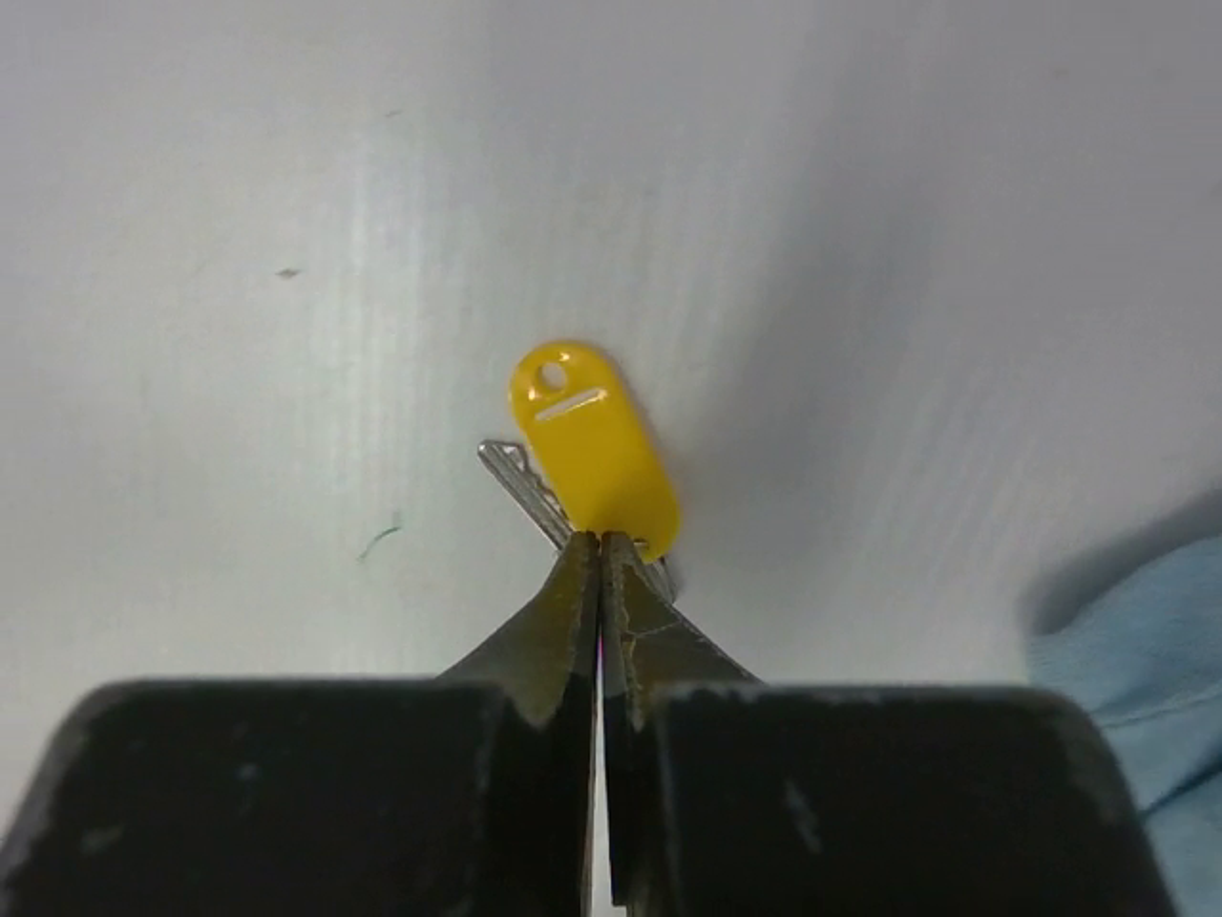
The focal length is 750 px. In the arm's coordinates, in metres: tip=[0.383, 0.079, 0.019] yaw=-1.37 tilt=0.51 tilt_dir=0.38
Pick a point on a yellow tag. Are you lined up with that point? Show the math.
Yellow tag: at (592, 449)
Going straight down, the gripper lands at: (606, 525)
Error right in the picture ≈ -0.002 m
Error up in the picture ≈ 0.018 m
Picture right, in the arm's axes = (cos(yaw), sin(yaw)) = (cos(-1.37), sin(-1.37)) = (0.199, -0.980)
Picture up, in the arm's axes = (-sin(yaw), cos(yaw)) = (0.980, 0.199)
Move = error right * picture right + error up * picture up = -0.002 * (0.199, -0.980) + 0.018 * (0.980, 0.199) = (0.017, 0.006) m
New position = tip + move = (0.383, 0.079) + (0.017, 0.006) = (0.400, 0.085) m
Distance to move = sqrt(0.017^2 + 0.006^2) = 0.018 m
Lined up (within 0.02 m)? 0.018 < 0.02, so yes
